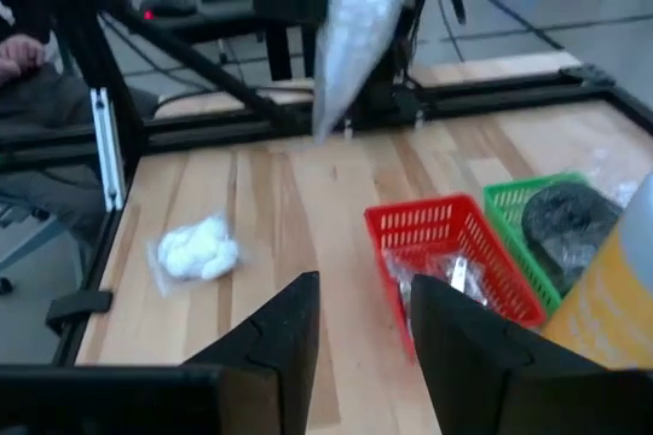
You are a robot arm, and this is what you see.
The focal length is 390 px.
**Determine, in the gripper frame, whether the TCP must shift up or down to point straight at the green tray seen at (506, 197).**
down

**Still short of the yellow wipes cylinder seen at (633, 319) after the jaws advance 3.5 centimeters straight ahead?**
yep

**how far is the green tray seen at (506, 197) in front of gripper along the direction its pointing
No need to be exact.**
30 centimeters

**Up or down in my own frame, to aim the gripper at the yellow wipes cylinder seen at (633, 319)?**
down

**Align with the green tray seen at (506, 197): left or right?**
right

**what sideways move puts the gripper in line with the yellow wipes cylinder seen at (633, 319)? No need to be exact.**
right: 13 centimeters

